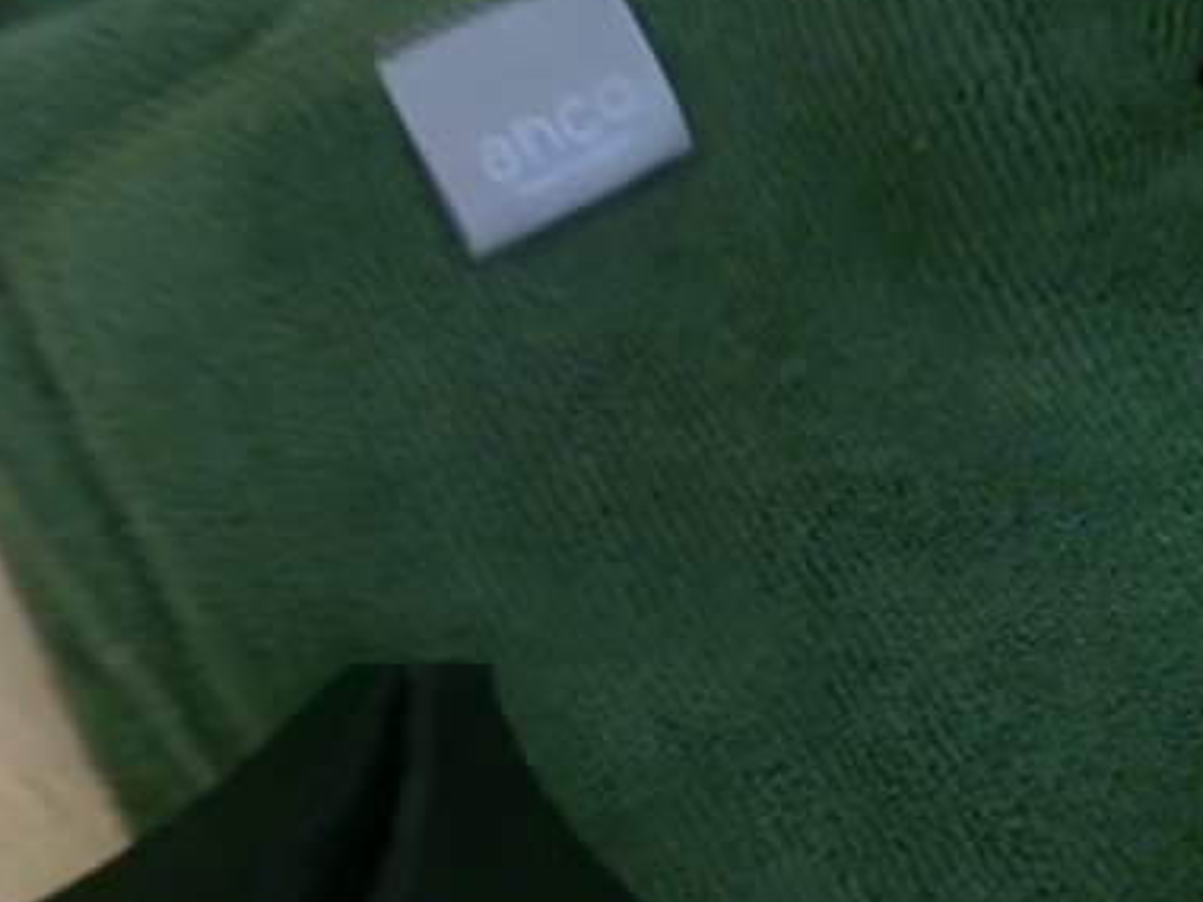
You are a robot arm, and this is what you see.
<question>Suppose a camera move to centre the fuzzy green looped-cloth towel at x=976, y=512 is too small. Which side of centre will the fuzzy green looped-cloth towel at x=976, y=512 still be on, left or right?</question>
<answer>right</answer>
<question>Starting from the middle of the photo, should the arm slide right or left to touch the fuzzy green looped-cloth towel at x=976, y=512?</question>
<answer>right</answer>
